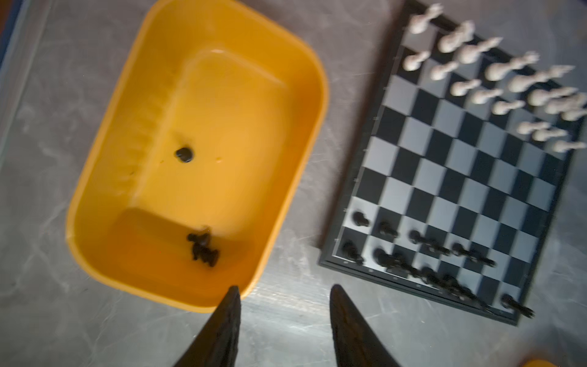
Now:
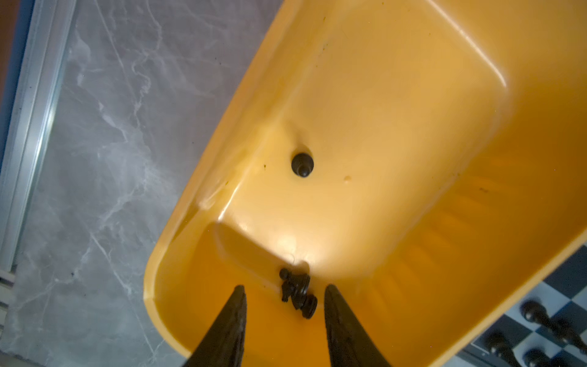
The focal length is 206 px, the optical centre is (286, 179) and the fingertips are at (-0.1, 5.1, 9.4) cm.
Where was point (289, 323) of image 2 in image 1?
[198, 272]
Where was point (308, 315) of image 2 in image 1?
[213, 264]
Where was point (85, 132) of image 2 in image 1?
[29, 163]
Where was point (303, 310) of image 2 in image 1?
[209, 262]
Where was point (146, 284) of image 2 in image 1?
[67, 227]
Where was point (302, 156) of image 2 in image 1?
[183, 149]
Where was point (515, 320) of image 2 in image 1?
[352, 228]
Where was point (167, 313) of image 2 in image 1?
[85, 251]
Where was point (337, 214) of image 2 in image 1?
[219, 184]
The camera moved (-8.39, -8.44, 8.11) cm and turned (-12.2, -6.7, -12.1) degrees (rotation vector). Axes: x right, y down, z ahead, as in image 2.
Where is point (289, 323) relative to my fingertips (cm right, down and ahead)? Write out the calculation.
Match in image 1: (198, 272)
Lens distortion: small
With the camera's turn undone = (198, 272) rotated by (12.2, 6.7, 12.1) degrees = (218, 205)
Disparity in y = 205 - 323 = -118 px
Pixels from centre = 205 - 179 = 26 px
Depth = (focal length · move down - pixels from centre · move ahead) / disparity = (206 · (-8.44) - 26 · 8.11) / (-118) = (-1738.64 - 210.86) / (-118) = -1949.5 / (-118) = 16.5 cm
Right of the camera ≈ 0.3 cm
Down from the camera ≈ 10.8 cm
From the fingertips = (right, down, depth) - fingertips = (0.3, 10.8, 16.5) - (-0.1, 5.1, 9.4) = (0.4, 5.7, 7.1) cm
Between the fingers? no
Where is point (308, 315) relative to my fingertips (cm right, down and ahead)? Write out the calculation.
Match in image 1: (213, 264)
Lens distortion: small
With the camera's turn undone = (213, 264) rotated by (12.2, 6.7, 12.1) degrees = (232, 201)
Disparity in y = 201 - 315 = -114 px
Pixels from centre = 201 - 179 = 22 px
Depth = (focal length · move down - pixels from centre · move ahead) / disparity = (206 · (-8.44) - 22 · 8.11) / (-114) = (-1738.64 - 178.42) / (-114) = -1917.06 / (-114) = 16.8 cm
Right of the camera ≈ 1.9 cm
Down from the camera ≈ 10.3 cm
From the fingertips = (right, down, depth) - fingertips = (1.9, 10.3, 16.8) - (-0.1, 5.1, 9.4) = (2.0, 5.2, 7.4) cm
Between the fingers? no
